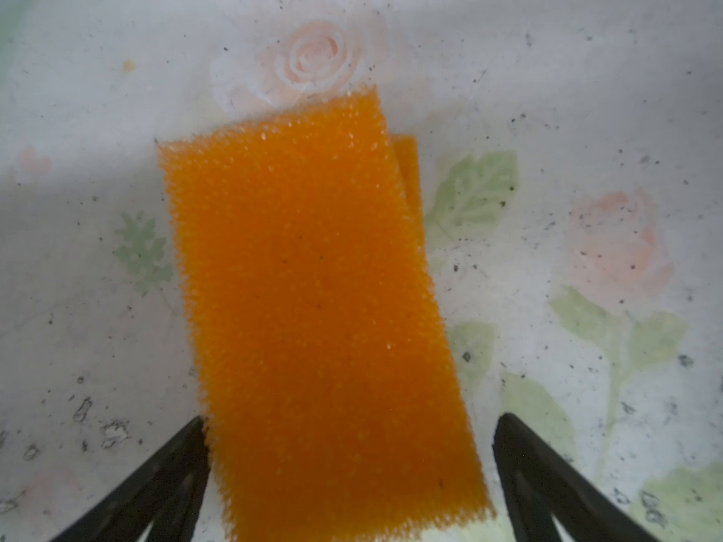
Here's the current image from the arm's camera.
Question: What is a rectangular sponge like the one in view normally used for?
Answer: Cleaning or washing dishes

Question: Please tell me the depth of the orange-topped sponge at (308, 301) as seen from the camera. (Unit: cm)
Answer: It's 8.4 cm away.

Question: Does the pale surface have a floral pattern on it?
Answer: Yes, it does.

Question: Pixel (41, 198) to pixel (321, 142), how far? (Unit: cm)
Answer: Looks like 13.8 cm.

Question: How far is pixel (213, 460) from the orange-topped sponge at (308, 301)? (Unit: cm)
Answer: Around 4.7 cm.

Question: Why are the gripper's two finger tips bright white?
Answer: The finger tips at the bottom of the photo are dark, close to black, not bright white.

Question: Are the camera and pixel (41, 198) more than 9 cm apart?
Answer: Yep

